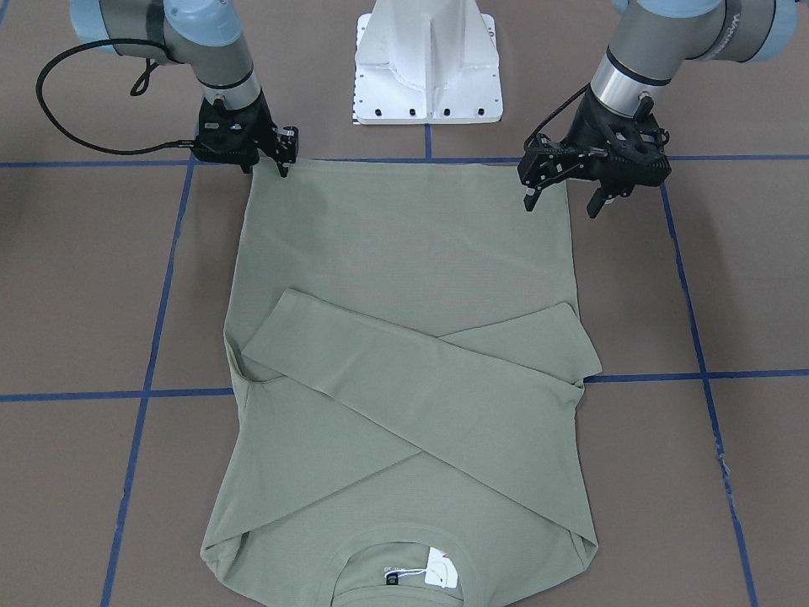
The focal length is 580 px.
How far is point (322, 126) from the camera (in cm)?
102.0
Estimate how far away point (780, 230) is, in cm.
97.0
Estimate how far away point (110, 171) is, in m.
0.966
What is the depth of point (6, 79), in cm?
102.8
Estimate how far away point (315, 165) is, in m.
0.975
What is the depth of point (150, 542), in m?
0.731
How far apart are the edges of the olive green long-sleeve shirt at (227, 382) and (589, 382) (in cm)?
51.0
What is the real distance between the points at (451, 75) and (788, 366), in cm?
73.6
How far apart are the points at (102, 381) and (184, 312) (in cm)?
14.2
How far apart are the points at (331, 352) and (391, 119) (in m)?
0.439
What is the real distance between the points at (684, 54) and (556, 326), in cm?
42.2
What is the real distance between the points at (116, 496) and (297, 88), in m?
0.726
